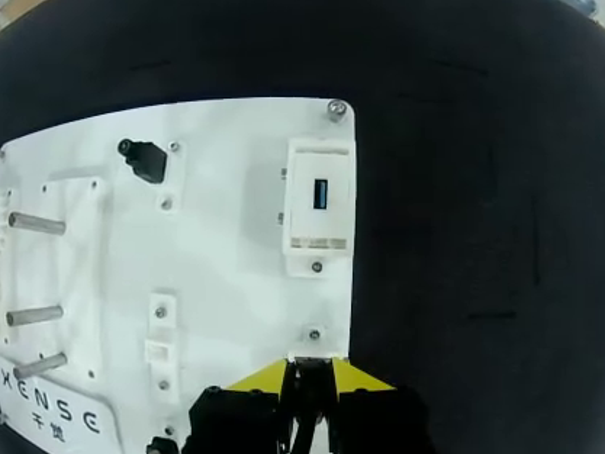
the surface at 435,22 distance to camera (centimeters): 16.6
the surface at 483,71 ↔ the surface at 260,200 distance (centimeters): 16.6
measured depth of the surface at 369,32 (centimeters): 16.5
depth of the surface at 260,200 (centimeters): 14.5
